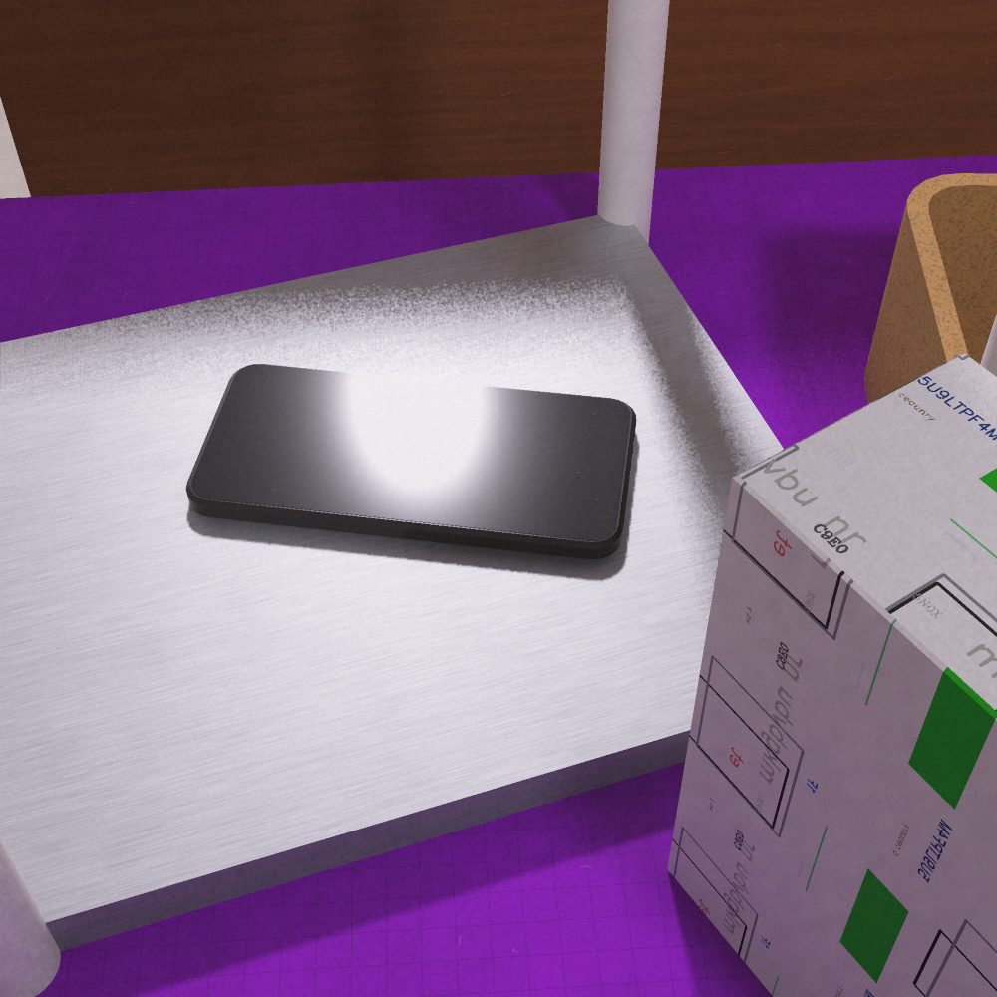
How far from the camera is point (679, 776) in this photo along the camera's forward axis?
16.08 inches

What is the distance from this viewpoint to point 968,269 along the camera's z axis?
49.7 cm

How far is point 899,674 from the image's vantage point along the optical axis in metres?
0.252

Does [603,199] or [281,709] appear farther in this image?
[603,199]

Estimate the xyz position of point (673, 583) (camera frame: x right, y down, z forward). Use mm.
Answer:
(54, 26, 435)

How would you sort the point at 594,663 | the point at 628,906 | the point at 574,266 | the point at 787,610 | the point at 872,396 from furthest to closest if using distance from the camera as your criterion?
1. the point at 574,266
2. the point at 872,396
3. the point at 594,663
4. the point at 628,906
5. the point at 787,610

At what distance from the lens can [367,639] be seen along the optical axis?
1.384 feet

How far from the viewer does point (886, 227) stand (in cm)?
58.3

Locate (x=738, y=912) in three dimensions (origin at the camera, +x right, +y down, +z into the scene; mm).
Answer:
(61, 105, 359)

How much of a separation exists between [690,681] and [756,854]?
0.268 feet

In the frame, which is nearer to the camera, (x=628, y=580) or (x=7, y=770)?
(x=7, y=770)

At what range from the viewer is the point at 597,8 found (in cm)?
75.6

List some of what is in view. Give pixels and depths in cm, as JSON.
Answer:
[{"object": "phone", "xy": [419, 461], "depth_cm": 46.0}]

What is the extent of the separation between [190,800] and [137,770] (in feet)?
0.062

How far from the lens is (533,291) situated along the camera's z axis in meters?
0.531

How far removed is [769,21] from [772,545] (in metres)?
0.574

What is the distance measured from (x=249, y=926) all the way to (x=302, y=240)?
0.300 m

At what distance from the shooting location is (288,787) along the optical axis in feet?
1.273
